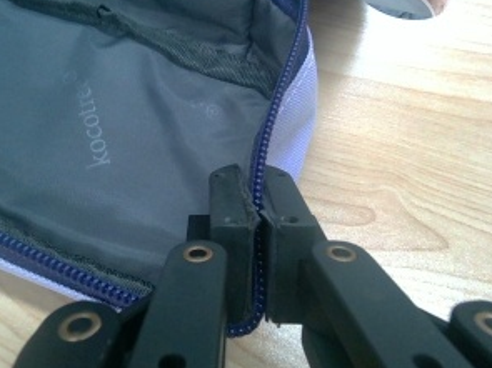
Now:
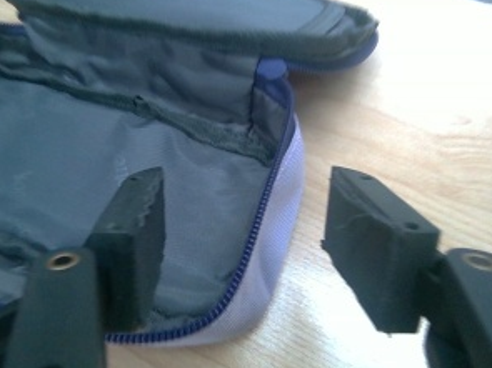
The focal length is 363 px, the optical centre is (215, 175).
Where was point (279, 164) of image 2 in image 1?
moved
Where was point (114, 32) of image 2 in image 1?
out of view
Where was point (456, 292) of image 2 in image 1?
on the gripper
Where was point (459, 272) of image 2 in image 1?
on the gripper
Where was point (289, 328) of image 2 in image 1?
out of view
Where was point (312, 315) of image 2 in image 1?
out of view
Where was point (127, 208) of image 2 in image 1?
on the gripper
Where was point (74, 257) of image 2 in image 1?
on the gripper
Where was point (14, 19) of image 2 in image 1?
out of view
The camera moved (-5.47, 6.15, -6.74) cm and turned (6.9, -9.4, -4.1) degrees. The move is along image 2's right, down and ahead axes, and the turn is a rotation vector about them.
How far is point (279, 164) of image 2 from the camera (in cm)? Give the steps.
In image 1: it moved, so can't triangulate
Depth ≈ 12.9 cm
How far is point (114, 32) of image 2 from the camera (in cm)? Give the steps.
In image 1: out of view, so can't triangulate
Depth ≈ 19.5 cm
